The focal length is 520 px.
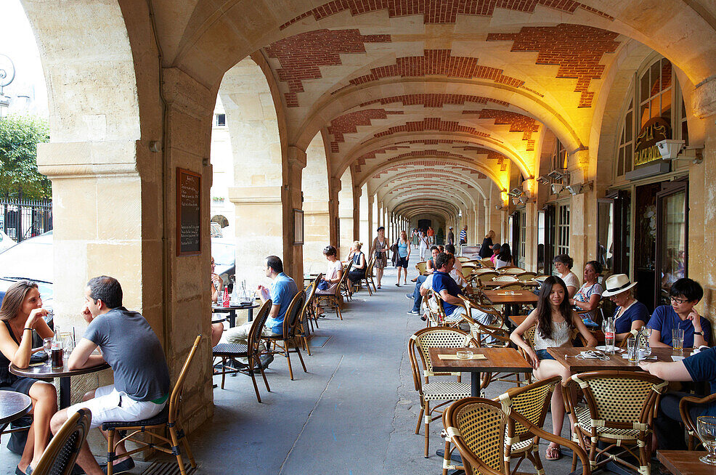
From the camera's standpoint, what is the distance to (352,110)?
33.1 ft

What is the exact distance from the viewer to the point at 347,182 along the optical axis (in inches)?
600

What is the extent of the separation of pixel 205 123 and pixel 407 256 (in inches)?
447

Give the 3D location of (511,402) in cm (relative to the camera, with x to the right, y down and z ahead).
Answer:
(69, 74, 237)

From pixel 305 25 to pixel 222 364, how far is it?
342cm

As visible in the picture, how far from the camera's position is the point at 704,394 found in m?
2.94

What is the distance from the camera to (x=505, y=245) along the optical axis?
1091 centimetres

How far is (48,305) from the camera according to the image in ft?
19.3

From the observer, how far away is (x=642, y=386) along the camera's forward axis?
2.76m

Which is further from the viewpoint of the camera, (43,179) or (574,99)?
(43,179)

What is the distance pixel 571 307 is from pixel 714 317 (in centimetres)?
140

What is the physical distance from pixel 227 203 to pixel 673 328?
951 inches

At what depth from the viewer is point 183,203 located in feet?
12.4

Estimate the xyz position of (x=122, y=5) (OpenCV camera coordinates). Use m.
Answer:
(-1.41, -1.39, 3.12)

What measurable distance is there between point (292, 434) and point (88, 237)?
194 centimetres

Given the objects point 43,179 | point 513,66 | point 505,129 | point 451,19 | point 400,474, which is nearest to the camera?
point 400,474

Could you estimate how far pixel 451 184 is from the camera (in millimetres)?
24584

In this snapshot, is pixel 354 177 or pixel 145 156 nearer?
pixel 145 156

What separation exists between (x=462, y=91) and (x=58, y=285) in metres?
6.75

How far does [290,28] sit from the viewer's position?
4.87 meters

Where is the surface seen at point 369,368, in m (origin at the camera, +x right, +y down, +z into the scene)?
(0.12, 1.38, 5.56)

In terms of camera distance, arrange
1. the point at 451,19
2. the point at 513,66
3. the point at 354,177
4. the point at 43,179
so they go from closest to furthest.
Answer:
1. the point at 451,19
2. the point at 513,66
3. the point at 354,177
4. the point at 43,179
